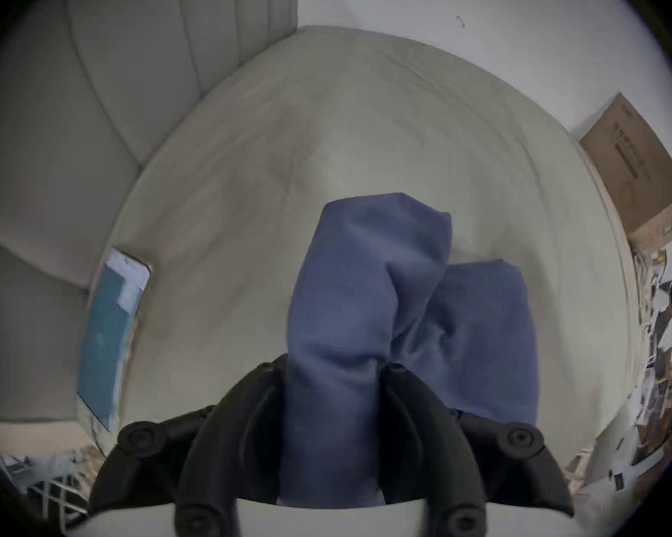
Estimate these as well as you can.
**Question:** Along the camera's optical axis, how much farther is the point at column 359, row 80 than the point at column 228, row 198? In centimeters, please. Round it. Don't use digits.
**Answer:** nine centimetres

**Question:** Work out how far the point at column 266, row 316 is from the camera's viewpoint. In centimeters, please. Round it. Don't use digits.
**Answer:** fourteen centimetres

**Question:** Range to the point at column 305, row 211? In centimeters, please. Round it. Don't use digits.
**Answer:** seventeen centimetres

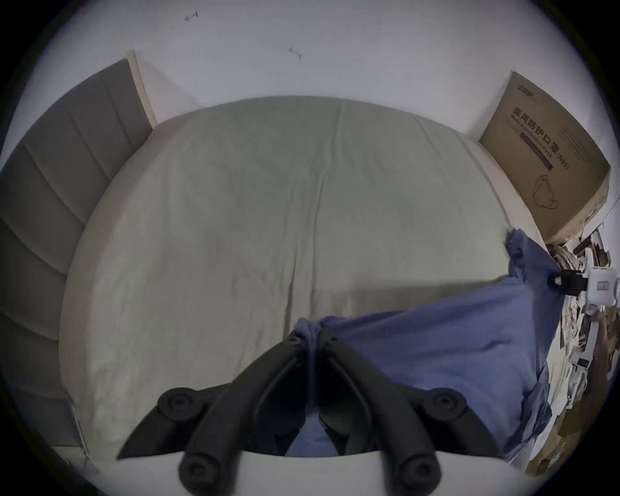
**Question:** Along the camera's optical axis, how much farther is the point at column 283, row 113 than the point at column 294, row 173? In centimeters, please. Round it. Don't use digits.
**Answer:** twelve centimetres

**Question:** Work out how far the point at column 443, row 128 is from the camera's viewpoint. In centimeters, please. Round it. Don't use digits.
**Answer:** fifty centimetres

**Question:** Range to the point at column 330, row 248? In centimeters, please. Round it. Don't use digits.
**Answer:** twenty-two centimetres

